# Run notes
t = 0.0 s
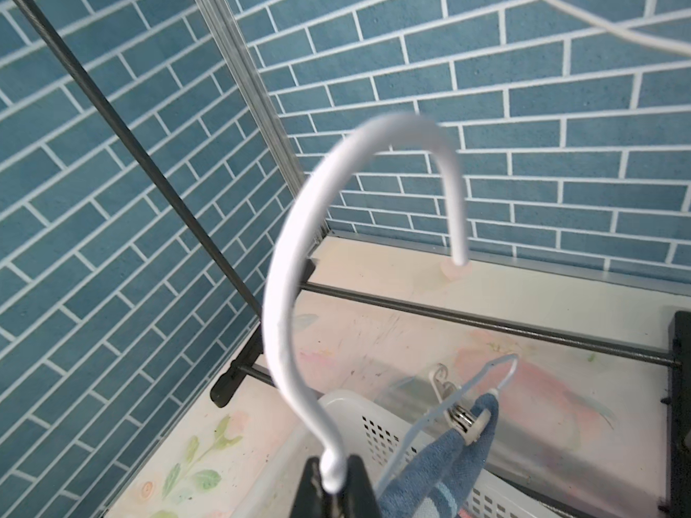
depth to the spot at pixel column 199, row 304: 647 mm.
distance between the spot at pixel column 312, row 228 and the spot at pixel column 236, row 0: 654 mm.
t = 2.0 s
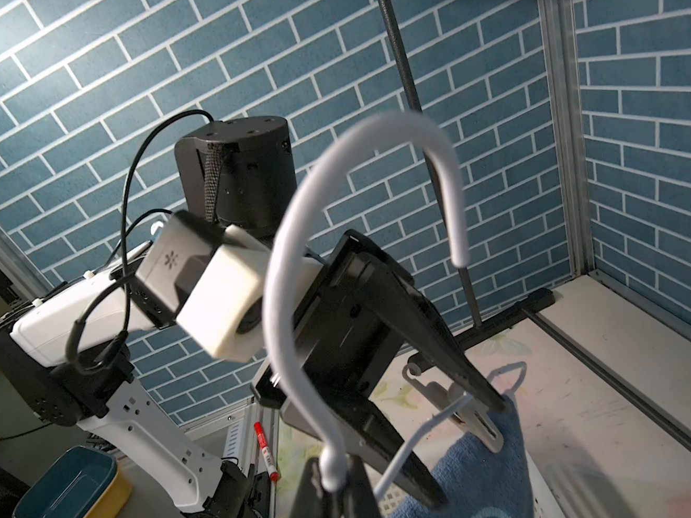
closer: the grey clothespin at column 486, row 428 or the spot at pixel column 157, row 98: The grey clothespin at column 486, row 428.
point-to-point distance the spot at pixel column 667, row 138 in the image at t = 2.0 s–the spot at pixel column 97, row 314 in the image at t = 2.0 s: 726 mm.
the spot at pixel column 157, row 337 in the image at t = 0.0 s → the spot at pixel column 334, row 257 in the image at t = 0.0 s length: 368 mm.
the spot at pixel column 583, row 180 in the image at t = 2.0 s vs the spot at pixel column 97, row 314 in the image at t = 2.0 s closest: The spot at pixel column 97, row 314 in the image at t = 2.0 s.
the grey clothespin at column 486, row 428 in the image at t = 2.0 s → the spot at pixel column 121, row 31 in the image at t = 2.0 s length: 675 mm.
